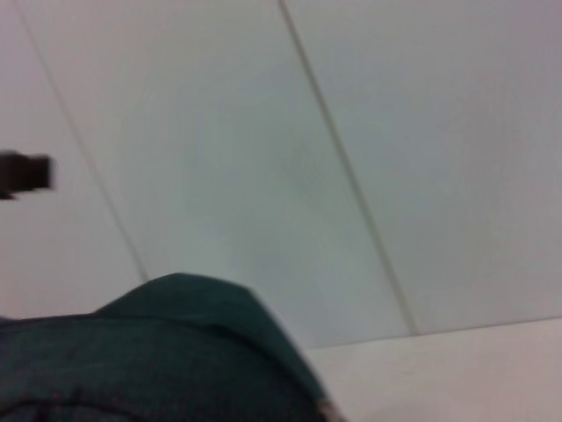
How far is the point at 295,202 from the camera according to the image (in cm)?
57.6

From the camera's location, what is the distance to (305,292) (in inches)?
24.61

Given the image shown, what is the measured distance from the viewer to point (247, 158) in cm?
58.4

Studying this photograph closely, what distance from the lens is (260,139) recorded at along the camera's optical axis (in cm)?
56.5

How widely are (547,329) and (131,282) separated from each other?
55.9 centimetres

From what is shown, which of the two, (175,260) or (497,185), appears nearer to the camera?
(497,185)

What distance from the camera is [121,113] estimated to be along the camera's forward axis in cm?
66.3

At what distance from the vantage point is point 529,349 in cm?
48.5

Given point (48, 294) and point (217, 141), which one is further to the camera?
point (48, 294)

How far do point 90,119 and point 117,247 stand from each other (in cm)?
19.0

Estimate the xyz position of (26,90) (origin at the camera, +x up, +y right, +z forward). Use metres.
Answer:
(0.170, -0.363, 0.750)

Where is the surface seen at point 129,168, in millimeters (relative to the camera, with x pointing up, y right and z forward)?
(57, -205, 694)

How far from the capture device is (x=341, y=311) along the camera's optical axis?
1.999ft

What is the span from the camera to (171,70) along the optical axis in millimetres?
592

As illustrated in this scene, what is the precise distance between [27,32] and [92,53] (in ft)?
0.399

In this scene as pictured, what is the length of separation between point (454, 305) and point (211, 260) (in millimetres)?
306

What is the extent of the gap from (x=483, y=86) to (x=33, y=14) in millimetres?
559

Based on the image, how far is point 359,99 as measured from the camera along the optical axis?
19.36 inches

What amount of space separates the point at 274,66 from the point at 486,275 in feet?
0.932

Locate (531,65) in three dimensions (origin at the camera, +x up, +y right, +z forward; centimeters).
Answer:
(11.0, 18.4, 40.3)
